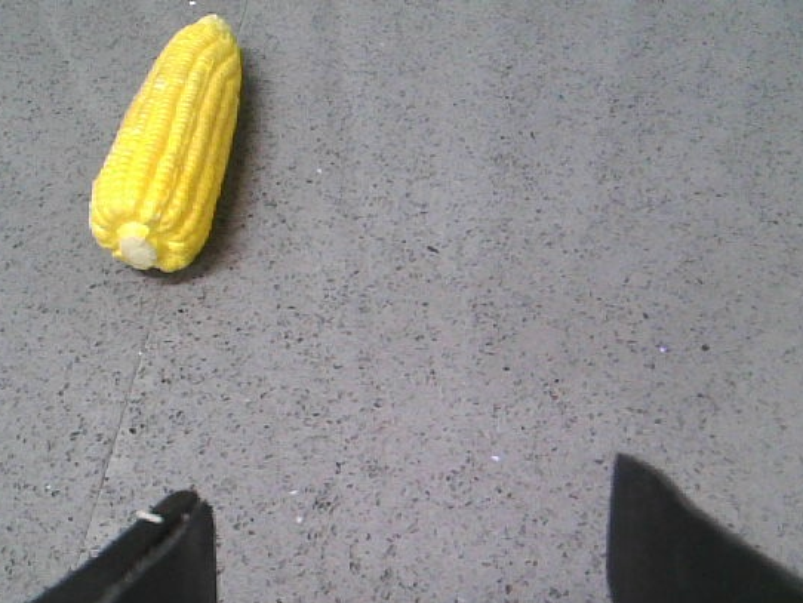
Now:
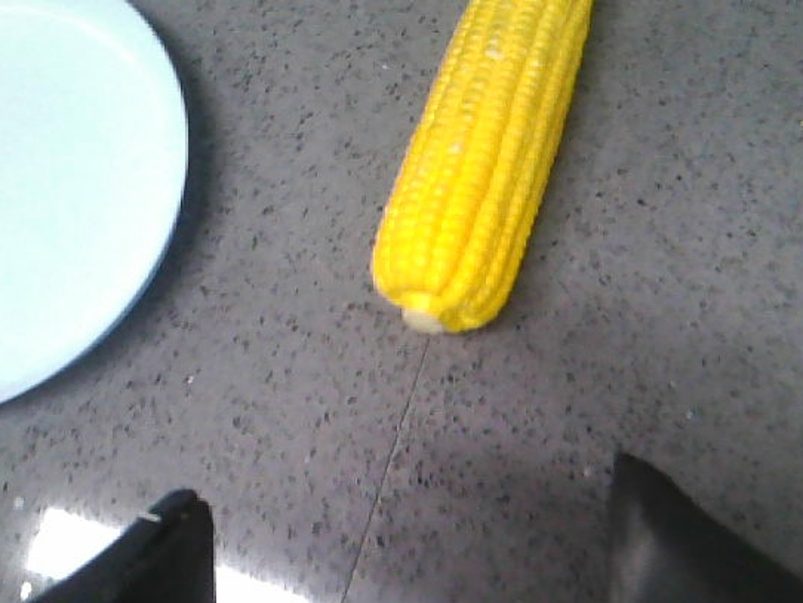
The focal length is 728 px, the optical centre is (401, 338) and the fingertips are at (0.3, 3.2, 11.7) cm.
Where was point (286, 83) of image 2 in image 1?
[29, 172]
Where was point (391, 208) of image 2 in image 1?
[103, 176]
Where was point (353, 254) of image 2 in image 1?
[90, 254]
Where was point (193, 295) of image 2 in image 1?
out of view
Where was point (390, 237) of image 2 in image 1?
[104, 192]
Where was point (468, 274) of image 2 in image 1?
[172, 211]
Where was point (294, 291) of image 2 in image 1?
[42, 288]
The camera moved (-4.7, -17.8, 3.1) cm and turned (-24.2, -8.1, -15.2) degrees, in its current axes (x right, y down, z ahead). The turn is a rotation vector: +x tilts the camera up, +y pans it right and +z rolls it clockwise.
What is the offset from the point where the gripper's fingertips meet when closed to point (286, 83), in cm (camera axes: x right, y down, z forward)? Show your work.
Match in image 1: (29, 172)
Lens distortion: small
With the camera's turn undone = (29, 172) rotated by (24.2, 8.1, 15.2) degrees = (189, -289)
Disparity in y = -289 − 83 = -372 px
Pixels from centre = -289 − 338 = -627 px
Depth = (focal length × move down − pixels from centre × move ahead) ÷ disparity = (728 × (-17.8) − (-627) × 3.1) ÷ (-372) = (-12958.4 − (-1943.7)) ÷ (-372) = -11014.7 ÷ (-372) = 29.6 cm
Right of the camera = (x − centre x) × depth ÷ focal length = (286 − 401) × 29.6 ÷ 728 = -4.7 cm
Down from the camera = (y − centre y) × depth ÷ focal length = (83 − 338) × 29.6 ÷ 728 = -10.4 cm
Offset = (right, down, depth) − fingertips = (-4.7, -10.4, 29.6) − (0.3, 3.2, 11.7) = (-5.0, -13.6, 17.9) cm
Is that point where the fingertips would close? no
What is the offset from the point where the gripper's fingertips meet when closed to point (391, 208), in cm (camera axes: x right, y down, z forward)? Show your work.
Match in image 1: (103, 176)
Lens distortion: small
With the camera's turn undone = (103, 176) rotated by (24.2, 8.1, 15.2) degrees = (270, -264)
Disparity in y = -264 − 208 = -472 px
Pixels from centre = -264 − 338 = -602 px
Depth = (focal length × move down − pixels from centre × move ahead) ÷ disparity = (728 × (-17.8) − (-602) × 3.1) ÷ (-472) = (-12958.4 − (-1866.2)) ÷ (-472) = -11092.2 ÷ (-472) = 23.5 cm
Right of the camera = (x − centre x) × depth ÷ focal length = (391 − 401) × 23.5 ÷ 728 = -0.3 cm
Down from the camera = (y − centre y) × depth ÷ focal length = (208 − 338) × 23.5 ÷ 728 = -4.2 cm
Offset = (right, down, depth) − fingertips = (-0.3, -4.2, 23.5) − (0.3, 3.2, 11.7) = (-0.6, -7.4, 11.8) cm
Is that point where the fingertips would close? no
